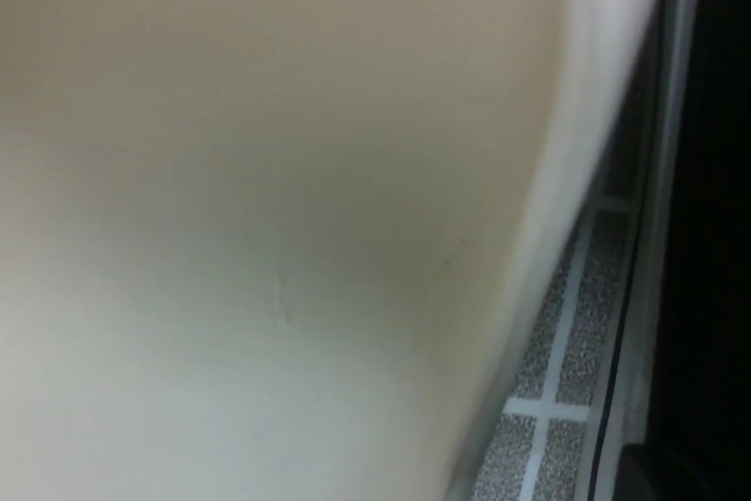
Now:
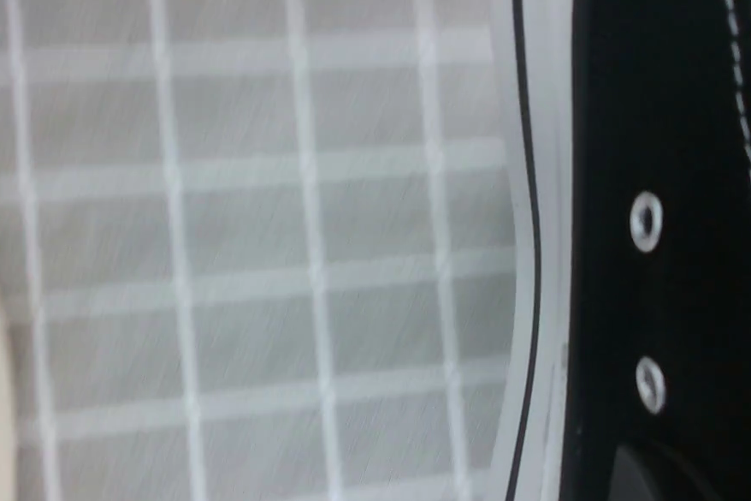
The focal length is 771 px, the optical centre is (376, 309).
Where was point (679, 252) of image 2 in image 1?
moved
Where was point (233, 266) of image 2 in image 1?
out of view
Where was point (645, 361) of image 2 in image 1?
moved
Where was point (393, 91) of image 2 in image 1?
out of view
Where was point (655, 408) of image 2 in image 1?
moved
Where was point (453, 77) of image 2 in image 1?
out of view
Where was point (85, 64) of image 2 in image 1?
out of view
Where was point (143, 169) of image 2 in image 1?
out of view
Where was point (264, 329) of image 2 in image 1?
out of view
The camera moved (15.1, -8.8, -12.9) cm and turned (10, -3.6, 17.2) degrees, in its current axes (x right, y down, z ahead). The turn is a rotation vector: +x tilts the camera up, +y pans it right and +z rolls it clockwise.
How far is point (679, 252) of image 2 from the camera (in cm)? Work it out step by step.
In image 1: it moved, so can't triangulate
Depth ~ 11.4 cm
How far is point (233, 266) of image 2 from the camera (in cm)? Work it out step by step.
In image 1: out of view, so can't triangulate
Depth ~ 27.8 cm
